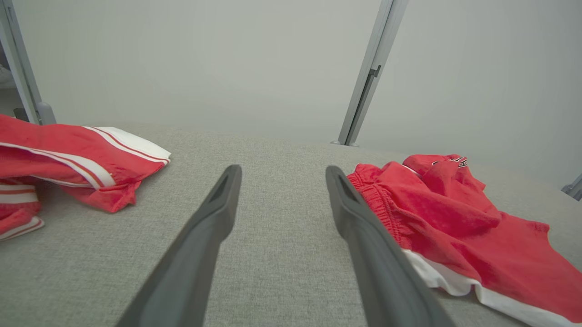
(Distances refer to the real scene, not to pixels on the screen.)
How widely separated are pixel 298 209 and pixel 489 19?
2.555ft

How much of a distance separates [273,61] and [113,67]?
1.531 feet

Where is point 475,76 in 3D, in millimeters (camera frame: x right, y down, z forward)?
(576, -249, 666)

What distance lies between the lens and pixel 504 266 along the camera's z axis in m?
0.213

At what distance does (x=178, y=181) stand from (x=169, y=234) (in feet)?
0.260

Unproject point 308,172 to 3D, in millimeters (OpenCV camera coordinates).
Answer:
(29, 23, 334)

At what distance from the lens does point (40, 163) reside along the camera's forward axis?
180mm

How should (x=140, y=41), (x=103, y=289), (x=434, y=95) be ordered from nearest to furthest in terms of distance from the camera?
(x=103, y=289), (x=140, y=41), (x=434, y=95)

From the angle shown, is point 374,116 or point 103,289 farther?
point 374,116

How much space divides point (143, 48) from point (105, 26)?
107 millimetres

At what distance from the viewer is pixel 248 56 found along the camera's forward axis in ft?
2.058

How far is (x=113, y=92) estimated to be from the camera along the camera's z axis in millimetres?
666

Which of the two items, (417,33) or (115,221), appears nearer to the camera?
(115,221)

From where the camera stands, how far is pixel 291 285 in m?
0.186

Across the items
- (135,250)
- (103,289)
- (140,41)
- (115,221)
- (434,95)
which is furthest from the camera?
(434,95)

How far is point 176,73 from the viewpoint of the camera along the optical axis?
645mm

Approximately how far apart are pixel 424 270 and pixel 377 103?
607 millimetres

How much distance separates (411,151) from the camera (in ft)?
2.594

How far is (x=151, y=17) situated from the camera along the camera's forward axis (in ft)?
1.874

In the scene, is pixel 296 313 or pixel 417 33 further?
pixel 417 33

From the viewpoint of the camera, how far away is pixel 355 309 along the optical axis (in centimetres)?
17.9

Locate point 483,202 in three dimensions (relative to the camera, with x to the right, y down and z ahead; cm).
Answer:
(25.2, 5.9, 28.1)

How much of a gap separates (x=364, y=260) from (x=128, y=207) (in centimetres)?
25.0
